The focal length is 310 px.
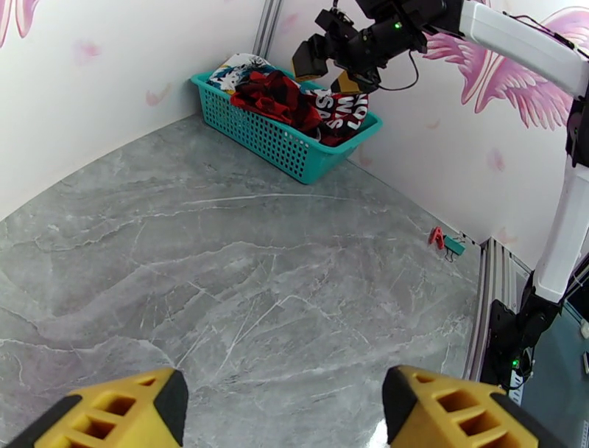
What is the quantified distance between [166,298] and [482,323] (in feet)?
1.616

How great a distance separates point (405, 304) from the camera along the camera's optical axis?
42.3 cm

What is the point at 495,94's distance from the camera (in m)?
0.471

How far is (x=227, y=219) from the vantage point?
0.452 metres

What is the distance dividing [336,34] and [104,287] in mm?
459

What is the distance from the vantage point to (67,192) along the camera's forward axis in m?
0.401

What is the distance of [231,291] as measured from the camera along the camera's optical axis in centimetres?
37.2

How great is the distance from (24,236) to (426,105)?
0.782m

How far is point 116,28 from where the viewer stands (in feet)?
1.147

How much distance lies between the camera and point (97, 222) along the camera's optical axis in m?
0.383

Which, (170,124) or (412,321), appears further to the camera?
(170,124)

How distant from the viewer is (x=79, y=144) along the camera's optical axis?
42.7 cm

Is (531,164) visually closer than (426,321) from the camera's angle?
No

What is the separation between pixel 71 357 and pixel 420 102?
744mm

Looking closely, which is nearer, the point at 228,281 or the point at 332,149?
the point at 228,281

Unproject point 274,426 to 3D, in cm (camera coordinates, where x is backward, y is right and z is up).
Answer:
(-27.0, -1.2, -20.0)

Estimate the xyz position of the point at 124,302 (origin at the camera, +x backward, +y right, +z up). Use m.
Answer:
(-0.320, -0.189, -0.084)
